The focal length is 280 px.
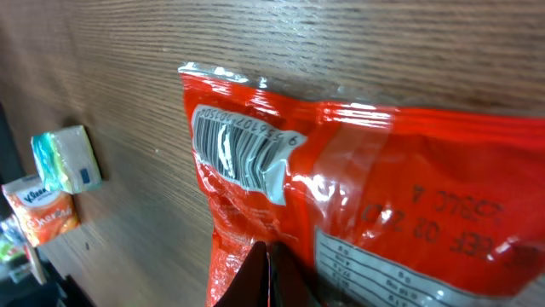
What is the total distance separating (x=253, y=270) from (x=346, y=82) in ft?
0.20

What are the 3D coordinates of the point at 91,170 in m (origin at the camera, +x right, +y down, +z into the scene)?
(-0.147, 0.014, 0.225)

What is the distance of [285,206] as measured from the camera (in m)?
0.08

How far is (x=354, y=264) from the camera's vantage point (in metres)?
0.07

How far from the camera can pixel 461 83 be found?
67mm

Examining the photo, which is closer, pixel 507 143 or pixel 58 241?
pixel 507 143

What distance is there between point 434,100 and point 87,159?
24.4cm

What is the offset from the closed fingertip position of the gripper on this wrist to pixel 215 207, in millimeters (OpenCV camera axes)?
(-22, -13, 18)

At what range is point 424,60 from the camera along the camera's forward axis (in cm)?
7.1

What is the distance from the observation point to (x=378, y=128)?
7.7 cm

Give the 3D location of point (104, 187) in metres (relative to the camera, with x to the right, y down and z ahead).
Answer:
(-0.145, 0.030, 0.241)

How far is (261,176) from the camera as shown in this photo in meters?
0.09

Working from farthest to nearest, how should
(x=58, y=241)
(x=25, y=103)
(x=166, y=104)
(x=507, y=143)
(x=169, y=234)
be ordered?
(x=58, y=241), (x=25, y=103), (x=169, y=234), (x=166, y=104), (x=507, y=143)

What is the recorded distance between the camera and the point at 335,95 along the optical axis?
88 millimetres

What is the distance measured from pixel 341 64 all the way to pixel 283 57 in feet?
0.07

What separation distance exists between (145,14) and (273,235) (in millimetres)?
122

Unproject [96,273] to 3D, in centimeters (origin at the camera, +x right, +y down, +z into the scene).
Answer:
(-22.9, 15.9, 36.1)

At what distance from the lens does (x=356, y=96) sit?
8.4 cm

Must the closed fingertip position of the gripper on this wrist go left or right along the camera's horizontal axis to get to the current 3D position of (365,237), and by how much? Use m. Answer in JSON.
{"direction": "right", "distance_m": 0.024}

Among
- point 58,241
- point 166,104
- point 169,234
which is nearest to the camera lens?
point 166,104

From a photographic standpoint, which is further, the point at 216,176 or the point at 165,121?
the point at 165,121

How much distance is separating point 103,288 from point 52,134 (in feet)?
0.83

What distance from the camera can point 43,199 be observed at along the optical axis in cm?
28.9

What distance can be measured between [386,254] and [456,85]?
4.5 cm

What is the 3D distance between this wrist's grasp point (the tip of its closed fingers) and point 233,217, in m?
0.02

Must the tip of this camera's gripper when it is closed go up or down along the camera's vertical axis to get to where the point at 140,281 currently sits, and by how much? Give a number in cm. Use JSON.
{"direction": "down", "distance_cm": 8.7}

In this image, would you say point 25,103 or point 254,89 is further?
point 25,103
